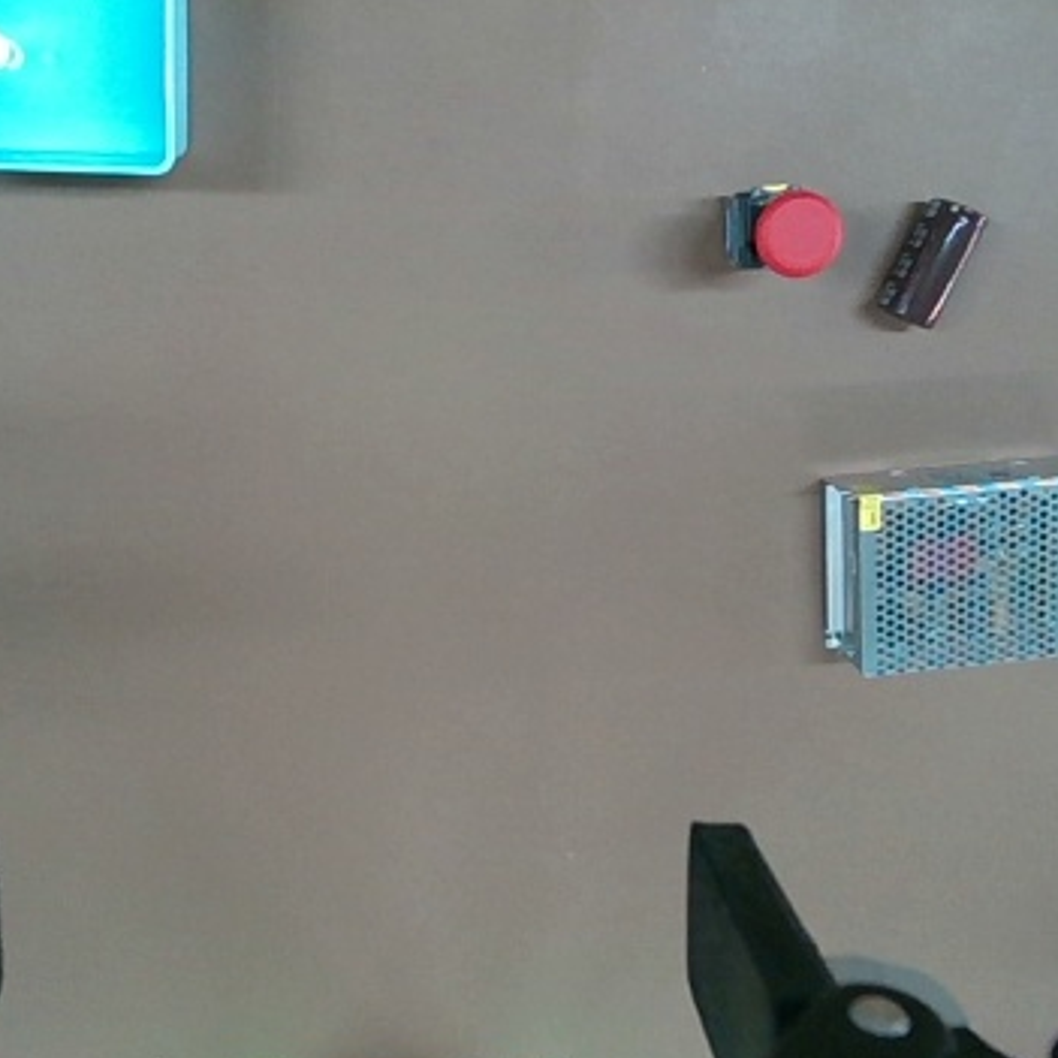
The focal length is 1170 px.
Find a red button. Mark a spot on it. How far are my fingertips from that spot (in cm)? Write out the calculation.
Where the fingertips would meet: pixel (349, 855), depth ~ 16.4 cm
Red button: pixel (797, 233), depth ~ 51.7 cm
Ahead = object depth - fingertip depth = 51.7 - 16.4 = 35.3 cm
Right of the fingertips ~ 17.6 cm
Down from the fingertips ~ -14.2 cm
Straight-line distance = sqrt(ahead**2 + right**2 + down**2) = sqrt(35.3**2 + 17.6**2 + (-14.2)**2) = 41.9 cm
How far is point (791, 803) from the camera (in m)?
0.655
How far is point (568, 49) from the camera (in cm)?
57.0
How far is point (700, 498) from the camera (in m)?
0.618
